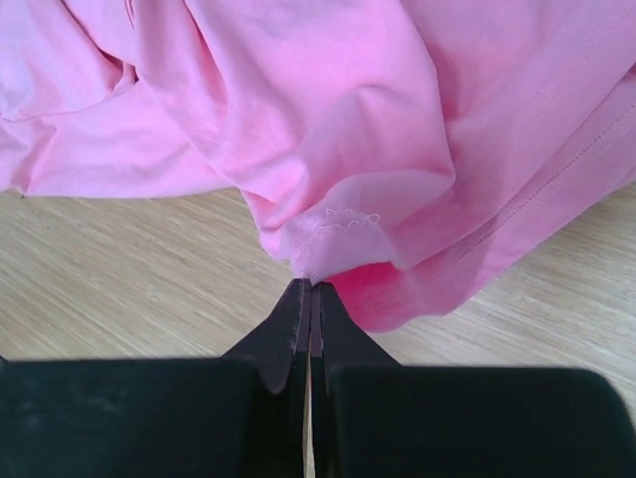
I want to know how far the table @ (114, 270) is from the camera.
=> 41.6 cm
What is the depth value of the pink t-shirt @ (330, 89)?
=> 24.3 cm
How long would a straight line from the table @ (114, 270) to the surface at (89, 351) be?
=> 10.2 cm
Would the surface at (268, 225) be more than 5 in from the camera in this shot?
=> Yes
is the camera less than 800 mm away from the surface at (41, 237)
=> Yes
